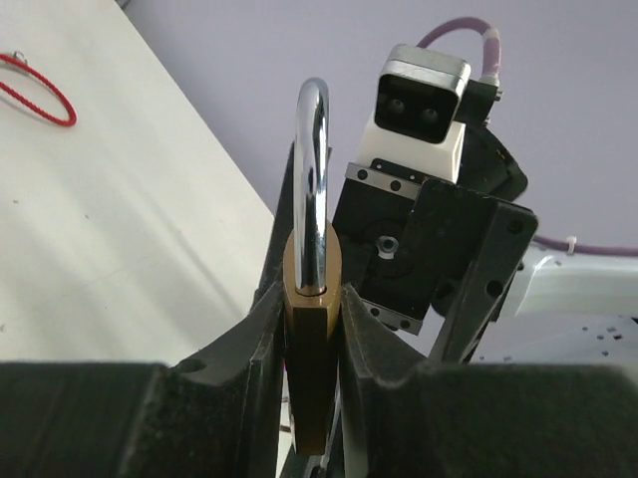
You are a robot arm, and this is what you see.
1. Estimate depth: the point at x=37, y=48. (in inches) Leave out the unit.
16.2
2. depth check: the point at x=544, y=241 vs the point at x=462, y=67, which is farther
point at x=544, y=241
3. Checking: how far is the point at x=405, y=177 from my camera right now? (in inches) Leave out the unit.
8.7
4. How far away from the viewer does the point at x=444, y=201 sit? (in inches) Leave out the unit.
8.1
5. Order the point at x=459, y=275 and the point at x=549, y=43 by distance to the camera: which is closest?
point at x=459, y=275
6. Tell me how far it is between the point at x=37, y=48 and the point at x=462, y=67. (in inches) Leave out the unit.
17.8
7. Distance between the point at x=444, y=201 and the point at x=459, y=275 please
(in inches) Leave out the unit.
1.7
8. I want to know how far the point at x=544, y=241 is from the point at x=549, y=43. (in inches) Leave out the unit.
16.1
